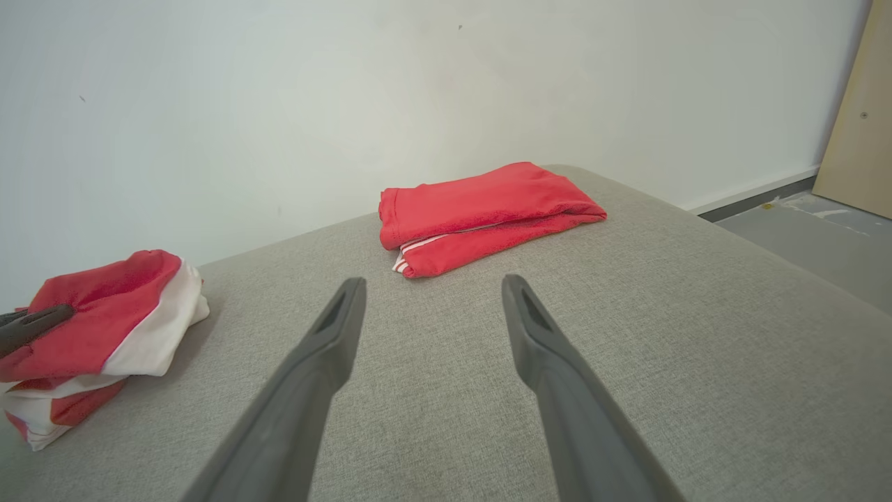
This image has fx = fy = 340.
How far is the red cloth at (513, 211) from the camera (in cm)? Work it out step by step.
Actual size ≈ 20.8 cm
Opposite edges: (381, 238), (588, 196)
Apparent size = sqrt((588 - 381)^2 + (238 - 196)^2) = 211 px
Distance from the camera = focal length * actual size / apparent size = 340 * 20.8 / 211 = 33.5 cm
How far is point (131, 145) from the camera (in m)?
0.50
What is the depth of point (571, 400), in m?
0.07
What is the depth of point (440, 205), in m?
0.35
